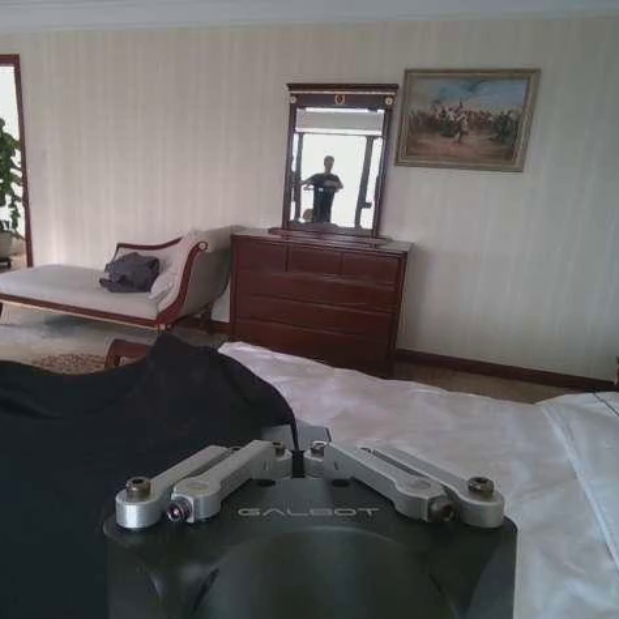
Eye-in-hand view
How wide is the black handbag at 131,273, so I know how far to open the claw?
~0.29 m
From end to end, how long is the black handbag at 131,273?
~0.42 m
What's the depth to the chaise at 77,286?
~3.80 m
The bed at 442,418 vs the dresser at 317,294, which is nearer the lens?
the bed
